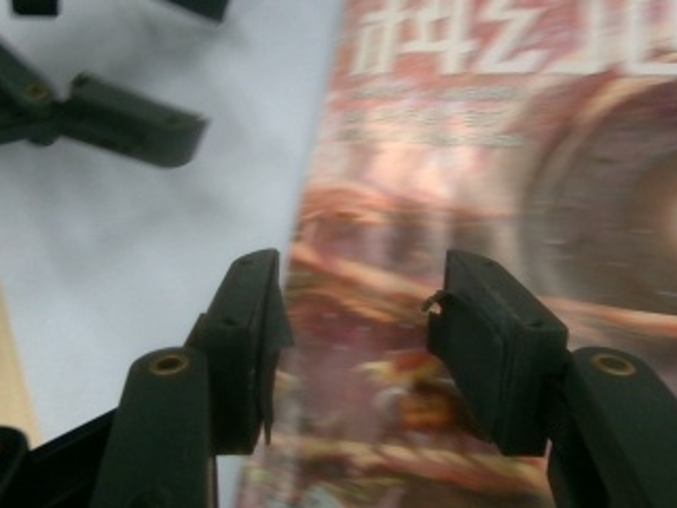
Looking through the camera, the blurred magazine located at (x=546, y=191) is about 142 millimetres away.
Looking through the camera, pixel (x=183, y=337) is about 162 millimetres away.
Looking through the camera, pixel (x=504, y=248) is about 140 millimetres away.
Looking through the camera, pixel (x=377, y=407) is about 134 millimetres away.
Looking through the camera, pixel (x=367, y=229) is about 152 millimetres away.
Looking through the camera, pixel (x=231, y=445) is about 73 millimetres away.
